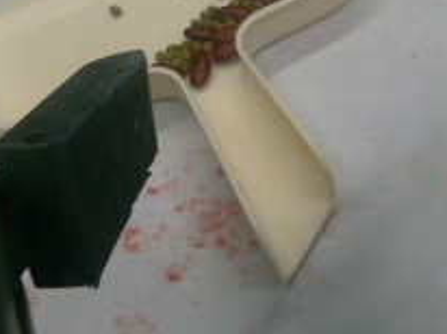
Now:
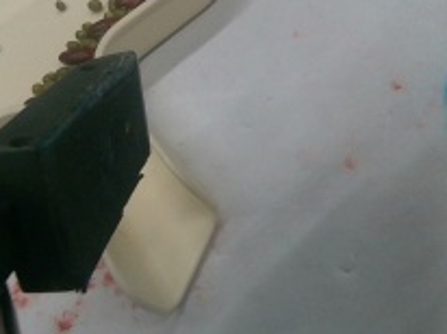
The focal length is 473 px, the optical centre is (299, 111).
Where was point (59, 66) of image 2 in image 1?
[183, 39]
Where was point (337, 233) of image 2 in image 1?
[445, 240]
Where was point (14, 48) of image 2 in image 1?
[137, 15]
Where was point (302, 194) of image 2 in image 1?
[413, 199]
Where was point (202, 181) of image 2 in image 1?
[318, 170]
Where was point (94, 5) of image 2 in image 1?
out of view
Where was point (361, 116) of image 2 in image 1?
out of view
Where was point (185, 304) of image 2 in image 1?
[295, 278]
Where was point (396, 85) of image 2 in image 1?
out of view
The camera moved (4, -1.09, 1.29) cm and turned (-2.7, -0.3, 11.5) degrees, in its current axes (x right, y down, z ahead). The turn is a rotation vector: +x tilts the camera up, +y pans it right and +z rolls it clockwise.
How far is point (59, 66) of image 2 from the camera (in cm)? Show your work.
In image 1: (183, 39)
Lens distortion: small
Corrected for the turn = (183, 39) rotated by (2.7, 0.3, -11.5) degrees = (170, 41)
Shift in x = 170 - 59 = 111 px
Pixels from centre = 170 - 299 = -129 px
Depth = (focal length * move right - pixels from centre * move ahead) / shift = (473 * 4 - (-129) * 1.29) / 111 = (1892 - (-166.41)) / 111 = 2058.41 / 111 = 18.5 cm
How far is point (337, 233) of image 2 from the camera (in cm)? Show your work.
In image 1: (445, 240)
Lens distortion: small
Corrected for the turn = (445, 240) rotated by (2.7, 0.3, -11.5) degrees = (467, 185)
Shift in x = 467 - 337 = 130 px
Pixels from centre = 467 - 299 = 168 px
Depth = (focal length * move right - pixels from centre * move ahead) / shift = (473 * 4 - 168 * 1.29) / 130 = (1892 - 216.72) / 130 = 1675.28 / 130 = 12.9 cm
